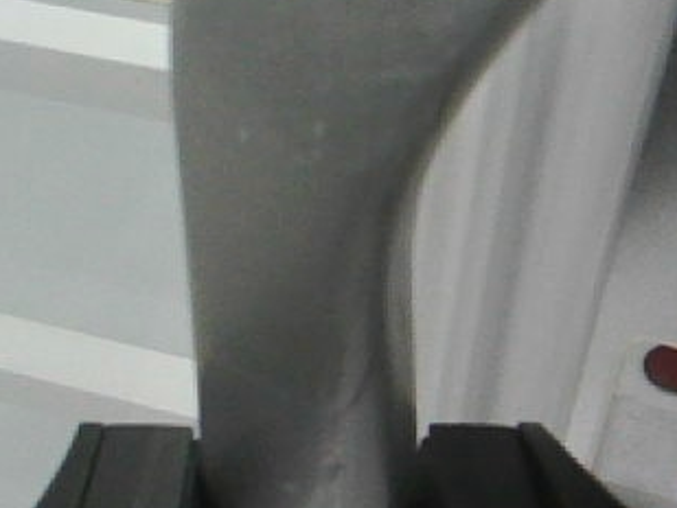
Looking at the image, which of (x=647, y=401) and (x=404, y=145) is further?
(x=647, y=401)

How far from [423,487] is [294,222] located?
0.033m

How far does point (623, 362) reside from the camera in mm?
203

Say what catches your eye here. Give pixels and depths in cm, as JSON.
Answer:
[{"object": "curved grey handle", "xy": [334, 160], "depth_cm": 7.5}]

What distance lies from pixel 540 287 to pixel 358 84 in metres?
0.137

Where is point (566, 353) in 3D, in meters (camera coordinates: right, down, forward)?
(0.042, 0.019, 0.206)

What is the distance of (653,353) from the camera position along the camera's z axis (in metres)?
0.200

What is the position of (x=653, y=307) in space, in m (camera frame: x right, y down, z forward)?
(0.055, 0.009, 0.194)

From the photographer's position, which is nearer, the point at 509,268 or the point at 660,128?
the point at 660,128

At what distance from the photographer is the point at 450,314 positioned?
8.45 inches

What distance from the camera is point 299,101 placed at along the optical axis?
73mm

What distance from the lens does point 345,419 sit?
0.095 m

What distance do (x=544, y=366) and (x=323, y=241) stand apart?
5.38 inches

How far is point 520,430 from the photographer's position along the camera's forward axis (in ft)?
0.351

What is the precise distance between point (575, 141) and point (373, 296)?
103 millimetres

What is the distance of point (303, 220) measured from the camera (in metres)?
0.080

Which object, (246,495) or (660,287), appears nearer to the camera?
(246,495)

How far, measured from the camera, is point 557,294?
20.0 centimetres
